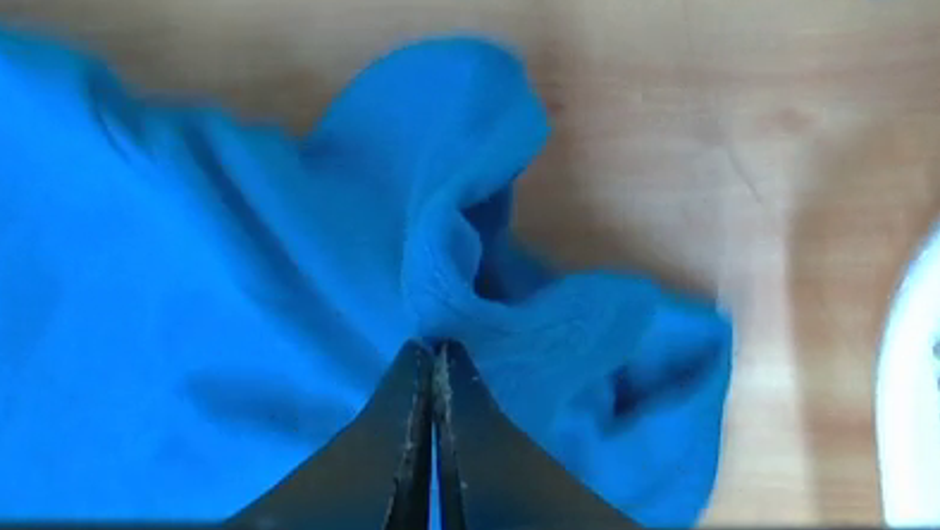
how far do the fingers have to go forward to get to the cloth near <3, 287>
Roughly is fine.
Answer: 5 in.
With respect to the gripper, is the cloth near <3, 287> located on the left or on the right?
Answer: Left.
